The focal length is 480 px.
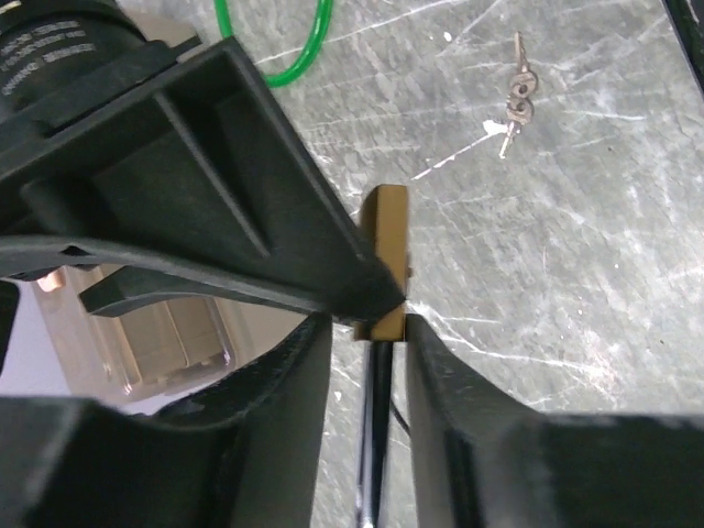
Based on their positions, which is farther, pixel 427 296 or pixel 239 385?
pixel 427 296

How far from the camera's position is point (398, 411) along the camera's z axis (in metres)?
0.495

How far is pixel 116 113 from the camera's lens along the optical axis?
120 millimetres

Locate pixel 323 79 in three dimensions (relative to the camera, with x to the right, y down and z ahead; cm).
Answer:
(-2.6, -18.0, 46.8)

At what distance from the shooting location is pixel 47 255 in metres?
0.125

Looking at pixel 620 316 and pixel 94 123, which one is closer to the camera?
pixel 94 123

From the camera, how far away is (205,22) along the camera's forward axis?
1.912 ft

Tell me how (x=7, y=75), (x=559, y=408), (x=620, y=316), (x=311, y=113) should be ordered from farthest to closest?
(x=311, y=113)
(x=559, y=408)
(x=620, y=316)
(x=7, y=75)

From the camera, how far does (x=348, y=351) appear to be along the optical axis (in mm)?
535

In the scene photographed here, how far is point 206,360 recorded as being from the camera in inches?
18.94

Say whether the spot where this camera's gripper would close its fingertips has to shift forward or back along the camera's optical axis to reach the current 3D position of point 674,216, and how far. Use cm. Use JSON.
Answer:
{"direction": "forward", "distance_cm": 13.3}

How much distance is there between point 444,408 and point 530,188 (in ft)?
1.004

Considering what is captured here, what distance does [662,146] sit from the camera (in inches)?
11.01

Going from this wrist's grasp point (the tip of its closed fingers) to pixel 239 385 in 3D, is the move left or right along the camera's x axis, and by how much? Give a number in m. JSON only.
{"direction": "left", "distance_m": 0.026}

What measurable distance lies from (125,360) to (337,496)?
0.337 metres

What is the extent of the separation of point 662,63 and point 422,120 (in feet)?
0.591

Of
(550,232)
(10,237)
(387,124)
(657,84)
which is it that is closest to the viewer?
(10,237)

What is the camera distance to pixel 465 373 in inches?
3.64

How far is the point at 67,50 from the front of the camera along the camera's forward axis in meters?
0.151

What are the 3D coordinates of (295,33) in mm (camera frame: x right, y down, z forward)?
(-56, -231, 481)

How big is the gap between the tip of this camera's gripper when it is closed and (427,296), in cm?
29.6

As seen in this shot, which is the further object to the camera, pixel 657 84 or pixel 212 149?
pixel 657 84

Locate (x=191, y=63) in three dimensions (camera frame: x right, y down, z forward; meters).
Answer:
(-0.040, -0.050, 0.121)

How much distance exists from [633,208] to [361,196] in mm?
244

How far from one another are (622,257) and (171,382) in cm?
39.8

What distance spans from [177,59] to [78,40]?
0.039m

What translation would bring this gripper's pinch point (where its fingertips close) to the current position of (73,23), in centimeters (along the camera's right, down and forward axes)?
(-9.3, -9.4, 0.6)
